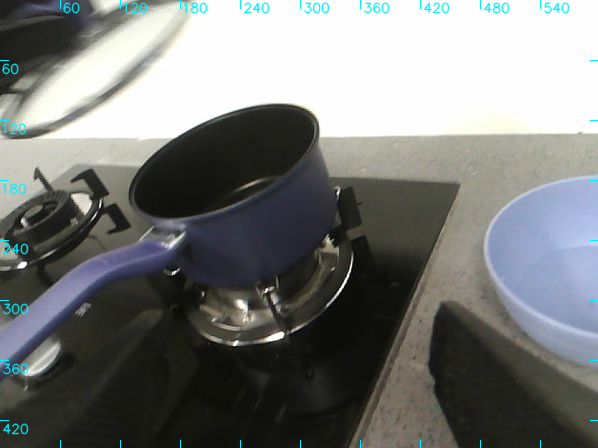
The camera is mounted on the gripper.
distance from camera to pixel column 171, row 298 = 463 millimeters
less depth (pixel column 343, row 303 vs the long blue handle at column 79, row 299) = the long blue handle at column 79, row 299
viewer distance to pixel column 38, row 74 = 322 millimeters
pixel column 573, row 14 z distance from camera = 431 millimeters
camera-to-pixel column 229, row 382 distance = 379 millimeters
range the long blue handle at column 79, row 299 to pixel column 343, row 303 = 220 millimeters
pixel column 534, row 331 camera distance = 292 millimeters
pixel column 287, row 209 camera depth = 339 millimeters
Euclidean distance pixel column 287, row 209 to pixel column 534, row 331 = 183 millimeters
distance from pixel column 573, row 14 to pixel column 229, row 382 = 456 millimeters
